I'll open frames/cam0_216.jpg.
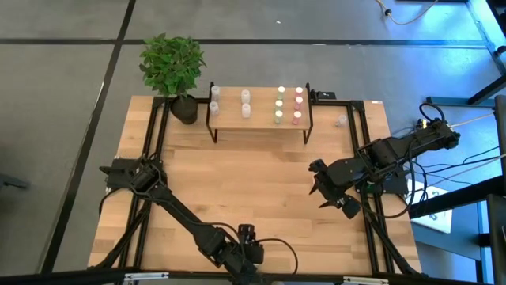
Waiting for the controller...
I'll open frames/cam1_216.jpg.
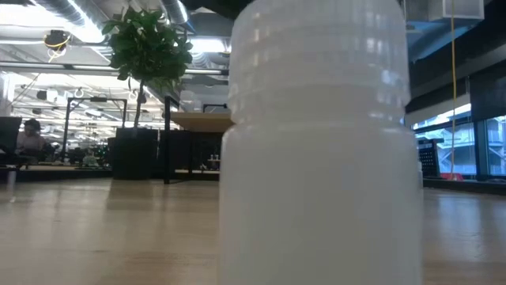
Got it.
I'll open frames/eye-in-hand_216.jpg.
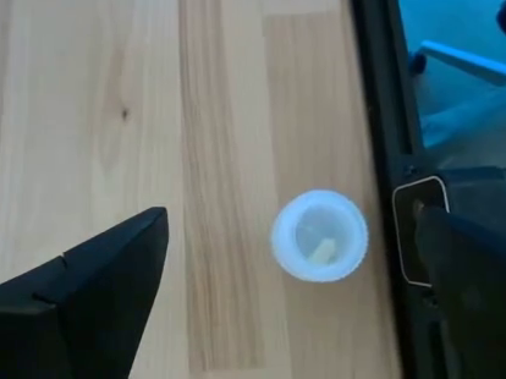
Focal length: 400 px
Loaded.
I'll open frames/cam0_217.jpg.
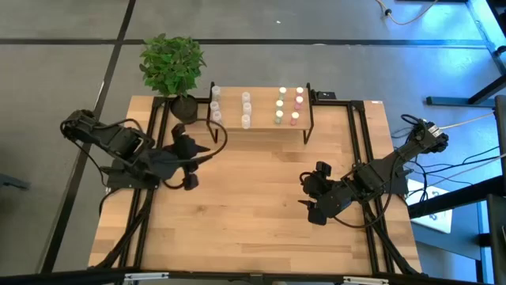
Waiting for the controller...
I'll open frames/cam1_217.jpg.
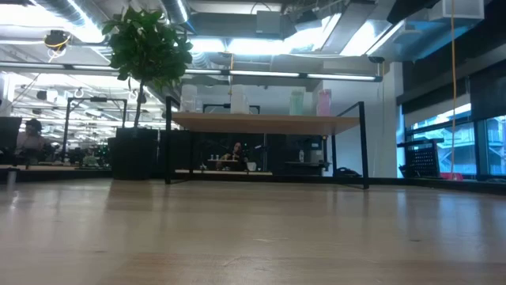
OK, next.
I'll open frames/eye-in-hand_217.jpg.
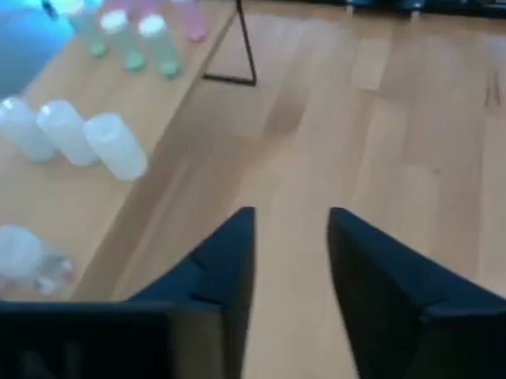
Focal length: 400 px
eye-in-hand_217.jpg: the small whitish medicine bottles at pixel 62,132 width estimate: 0.032 m
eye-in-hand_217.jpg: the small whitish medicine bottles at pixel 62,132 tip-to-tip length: 0.065 m
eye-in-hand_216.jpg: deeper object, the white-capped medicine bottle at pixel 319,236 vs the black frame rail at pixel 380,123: the black frame rail
